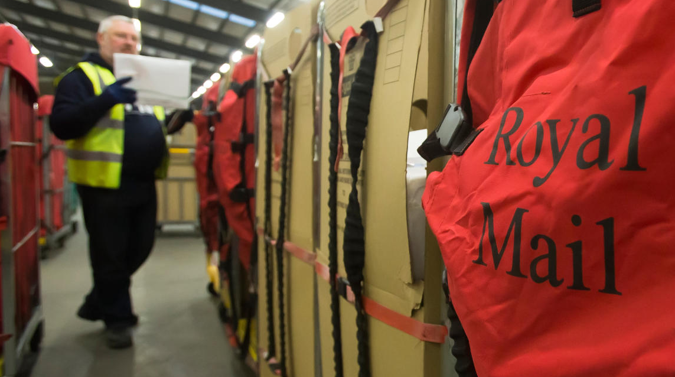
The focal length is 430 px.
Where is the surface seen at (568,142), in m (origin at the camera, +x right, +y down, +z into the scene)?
(0.21, -0.04, 0.39)

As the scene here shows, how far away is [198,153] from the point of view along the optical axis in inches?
102

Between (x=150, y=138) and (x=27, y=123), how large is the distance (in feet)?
1.71

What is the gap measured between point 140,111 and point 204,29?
8.04 m

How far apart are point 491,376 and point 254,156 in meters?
1.51

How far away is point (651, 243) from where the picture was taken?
0.35 m

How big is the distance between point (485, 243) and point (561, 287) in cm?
9

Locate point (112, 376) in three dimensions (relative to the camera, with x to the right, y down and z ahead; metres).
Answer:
(-1.03, 0.86, 1.97)

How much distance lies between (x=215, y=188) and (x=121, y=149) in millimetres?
530

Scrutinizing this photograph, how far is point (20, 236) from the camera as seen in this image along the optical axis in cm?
185

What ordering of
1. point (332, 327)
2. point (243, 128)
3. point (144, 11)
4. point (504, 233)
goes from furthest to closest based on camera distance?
point (144, 11)
point (243, 128)
point (332, 327)
point (504, 233)

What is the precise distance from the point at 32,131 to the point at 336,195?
1861mm

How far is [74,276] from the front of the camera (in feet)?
11.8

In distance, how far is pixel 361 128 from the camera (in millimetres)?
839

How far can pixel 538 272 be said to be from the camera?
41cm

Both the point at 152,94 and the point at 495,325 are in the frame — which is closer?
the point at 495,325

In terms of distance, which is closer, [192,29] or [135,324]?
[135,324]

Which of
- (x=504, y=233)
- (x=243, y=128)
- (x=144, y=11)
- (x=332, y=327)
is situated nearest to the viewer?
(x=504, y=233)

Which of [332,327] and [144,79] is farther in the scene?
[144,79]

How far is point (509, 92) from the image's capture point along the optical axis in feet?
1.65

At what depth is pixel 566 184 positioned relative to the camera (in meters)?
0.38

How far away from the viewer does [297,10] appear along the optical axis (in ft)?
4.25

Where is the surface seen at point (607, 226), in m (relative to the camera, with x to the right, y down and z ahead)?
(0.23, 0.03, 0.36)
